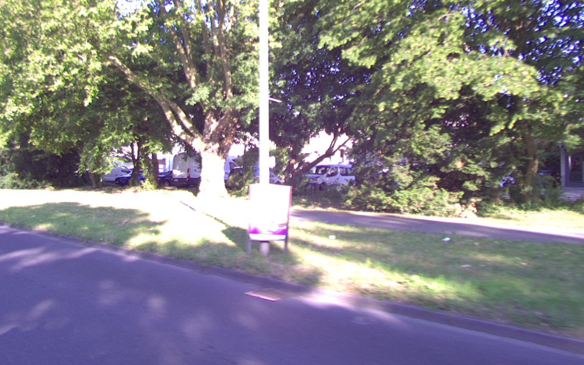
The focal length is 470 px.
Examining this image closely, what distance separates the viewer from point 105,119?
27.9 metres

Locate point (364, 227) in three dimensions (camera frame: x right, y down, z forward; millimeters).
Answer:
(1492, 914, 9785)

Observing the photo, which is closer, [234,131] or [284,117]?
[234,131]

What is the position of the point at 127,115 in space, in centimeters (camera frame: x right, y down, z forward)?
(-906, -361, 2542)

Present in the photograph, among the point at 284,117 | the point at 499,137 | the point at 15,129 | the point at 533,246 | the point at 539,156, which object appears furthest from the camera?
the point at 15,129

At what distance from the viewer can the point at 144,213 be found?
1274cm

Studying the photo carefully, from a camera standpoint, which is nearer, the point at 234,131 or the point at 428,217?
the point at 428,217

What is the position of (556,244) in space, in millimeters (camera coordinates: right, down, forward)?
(4319, 976, 7790)

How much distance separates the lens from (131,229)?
9.77 metres

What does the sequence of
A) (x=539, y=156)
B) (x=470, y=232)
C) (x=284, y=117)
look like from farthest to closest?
(x=284, y=117) → (x=539, y=156) → (x=470, y=232)

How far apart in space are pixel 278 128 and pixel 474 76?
43.9ft

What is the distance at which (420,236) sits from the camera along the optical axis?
8671mm

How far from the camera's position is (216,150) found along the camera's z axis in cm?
2274

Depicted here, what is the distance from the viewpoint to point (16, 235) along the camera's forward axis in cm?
1063

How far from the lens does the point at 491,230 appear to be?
9.99m

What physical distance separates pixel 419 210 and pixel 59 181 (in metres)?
30.9

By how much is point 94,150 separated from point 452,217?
20.0m

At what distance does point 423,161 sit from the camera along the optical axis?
1583 cm

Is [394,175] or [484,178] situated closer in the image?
[484,178]

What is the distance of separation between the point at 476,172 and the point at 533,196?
8.21 feet

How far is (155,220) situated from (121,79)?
56.0 feet

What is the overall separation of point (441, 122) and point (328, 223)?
7244mm

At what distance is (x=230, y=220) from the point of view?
10.9 meters
